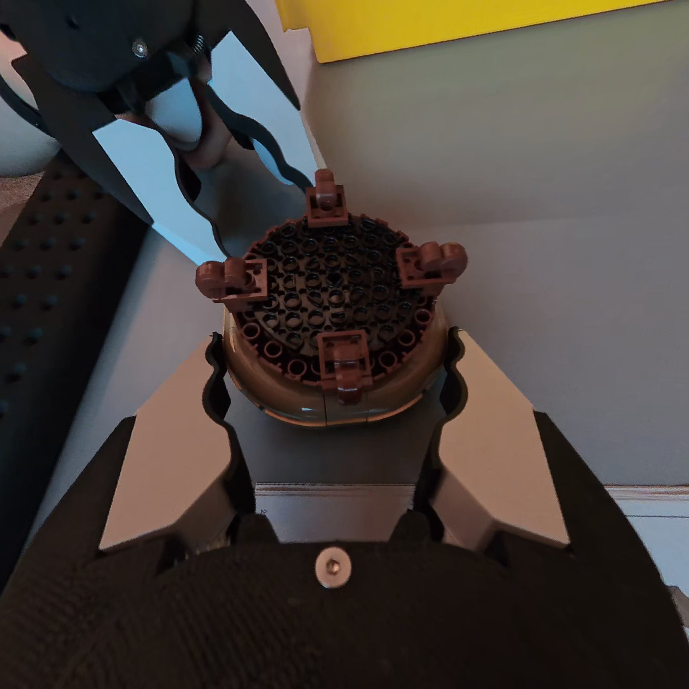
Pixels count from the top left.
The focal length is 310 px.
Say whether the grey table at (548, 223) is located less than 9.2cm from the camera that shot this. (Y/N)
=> N
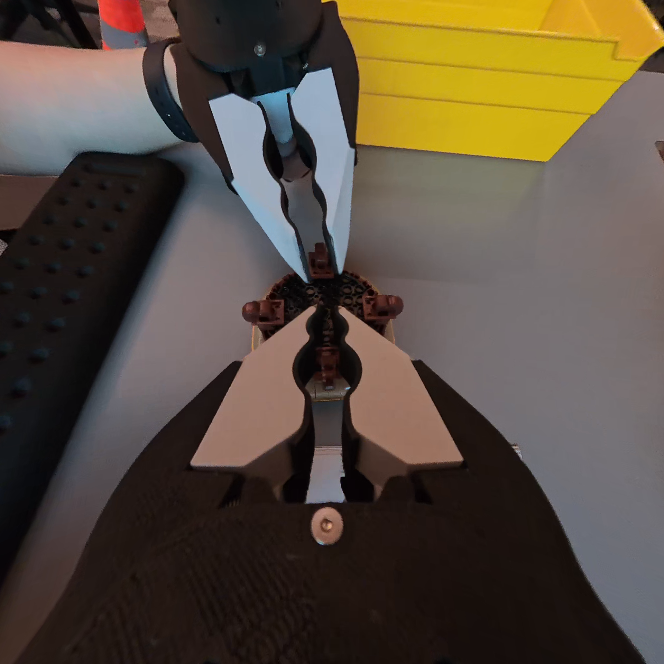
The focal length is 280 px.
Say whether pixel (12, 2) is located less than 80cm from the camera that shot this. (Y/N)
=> N
